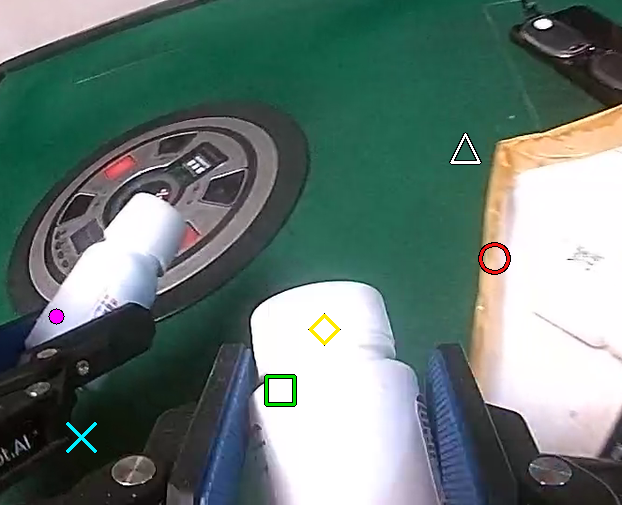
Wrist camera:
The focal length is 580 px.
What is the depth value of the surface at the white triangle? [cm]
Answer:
That's 32.8 cm.
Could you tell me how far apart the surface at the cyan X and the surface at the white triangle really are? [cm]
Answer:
It comes to 26.4 cm.
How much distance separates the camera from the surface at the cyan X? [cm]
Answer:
Close to 25.6 cm.
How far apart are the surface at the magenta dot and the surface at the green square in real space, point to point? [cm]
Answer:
Estimated: 12.2 cm.
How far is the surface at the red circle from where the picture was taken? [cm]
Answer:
Around 22.3 cm.
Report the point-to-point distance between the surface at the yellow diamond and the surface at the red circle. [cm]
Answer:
They're about 12.9 cm apart.
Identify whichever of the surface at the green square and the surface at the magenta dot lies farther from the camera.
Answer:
The surface at the magenta dot.
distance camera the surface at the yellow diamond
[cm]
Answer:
Maybe 11.7 cm.
